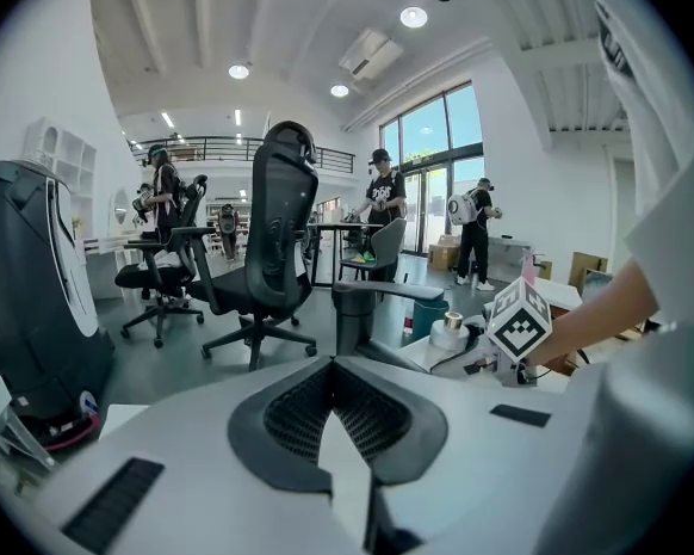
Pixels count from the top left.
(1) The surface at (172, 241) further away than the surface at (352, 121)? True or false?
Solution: False.
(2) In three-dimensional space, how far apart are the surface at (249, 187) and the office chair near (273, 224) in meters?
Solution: 5.28 m.
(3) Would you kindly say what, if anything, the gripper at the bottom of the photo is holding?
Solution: The gripper does not appear to be holding anything.
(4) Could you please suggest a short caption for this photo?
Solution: Wide-angle gripper view of people in a bright workspace
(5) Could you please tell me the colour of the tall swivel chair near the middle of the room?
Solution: Black
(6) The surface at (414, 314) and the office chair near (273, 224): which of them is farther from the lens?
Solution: The surface at (414, 314).
